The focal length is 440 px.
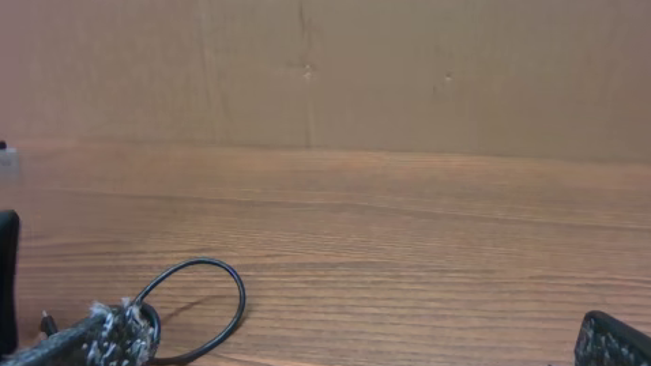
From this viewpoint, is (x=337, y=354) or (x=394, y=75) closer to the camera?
(x=337, y=354)

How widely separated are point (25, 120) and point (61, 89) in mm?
98

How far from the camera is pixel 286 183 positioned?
0.563 meters

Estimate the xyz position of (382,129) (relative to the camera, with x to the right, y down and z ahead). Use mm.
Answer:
(81, -76, 623)

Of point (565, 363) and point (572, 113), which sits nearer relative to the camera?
point (565, 363)

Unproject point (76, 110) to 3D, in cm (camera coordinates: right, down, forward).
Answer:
(-38.4, -11.3, 71.5)

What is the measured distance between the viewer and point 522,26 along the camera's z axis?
20.59 inches

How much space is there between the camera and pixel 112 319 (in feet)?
0.287

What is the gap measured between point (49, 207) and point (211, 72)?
26.3 cm

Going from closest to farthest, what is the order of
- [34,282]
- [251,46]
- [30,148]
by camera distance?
1. [34,282]
2. [251,46]
3. [30,148]

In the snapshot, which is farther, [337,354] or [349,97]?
[349,97]

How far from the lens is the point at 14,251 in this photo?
247 millimetres

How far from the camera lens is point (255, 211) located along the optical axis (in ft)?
1.658

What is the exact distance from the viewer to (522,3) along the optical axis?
20.14 inches

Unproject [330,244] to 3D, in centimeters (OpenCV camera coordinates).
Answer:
(0.6, 6.0, 44.0)

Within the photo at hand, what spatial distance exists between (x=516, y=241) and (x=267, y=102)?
1.275ft

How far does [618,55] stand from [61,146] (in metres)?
0.801

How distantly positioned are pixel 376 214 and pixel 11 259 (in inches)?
12.78

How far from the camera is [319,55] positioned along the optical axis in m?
0.595

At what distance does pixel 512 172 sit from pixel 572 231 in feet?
0.461

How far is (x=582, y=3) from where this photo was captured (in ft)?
1.629

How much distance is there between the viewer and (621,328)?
7.9 cm

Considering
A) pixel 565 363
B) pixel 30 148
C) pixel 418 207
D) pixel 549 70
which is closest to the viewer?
pixel 565 363
